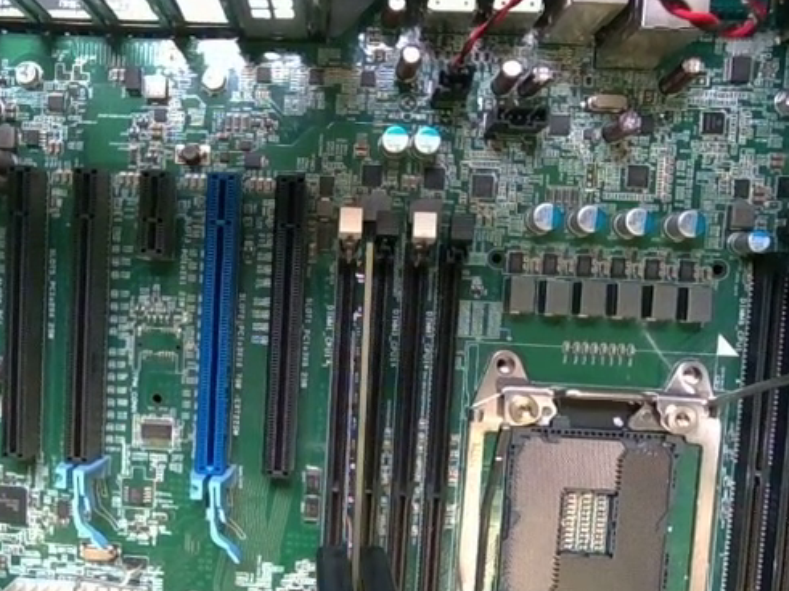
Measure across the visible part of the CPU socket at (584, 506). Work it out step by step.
True span ~ 7.8 cm
Opposite edges: (464, 499), (718, 515)
Span in the image = sqrt((718 - 464)**2 + (515 - 499)**2) = 255 px
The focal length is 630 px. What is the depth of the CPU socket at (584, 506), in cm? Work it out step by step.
Depth = focal length * true span / span in the image = 630 * 7.8 / 255 = 19.3 cm
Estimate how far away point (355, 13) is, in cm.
19.1
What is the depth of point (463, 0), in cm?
17.4
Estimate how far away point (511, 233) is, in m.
0.192
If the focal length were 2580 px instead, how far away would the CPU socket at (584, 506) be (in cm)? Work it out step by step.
Depth = focal length * true span / span in the image = 2580 * 7.8 / 255 = 78.9 cm
